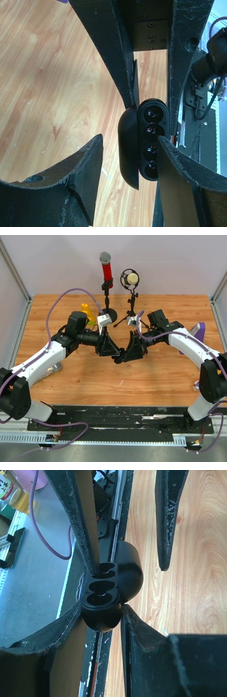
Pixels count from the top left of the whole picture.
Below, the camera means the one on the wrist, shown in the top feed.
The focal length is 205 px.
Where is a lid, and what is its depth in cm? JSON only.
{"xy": [128, 151], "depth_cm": 14.1}
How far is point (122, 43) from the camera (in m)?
0.128
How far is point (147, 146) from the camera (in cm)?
14.7
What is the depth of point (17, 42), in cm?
34.9
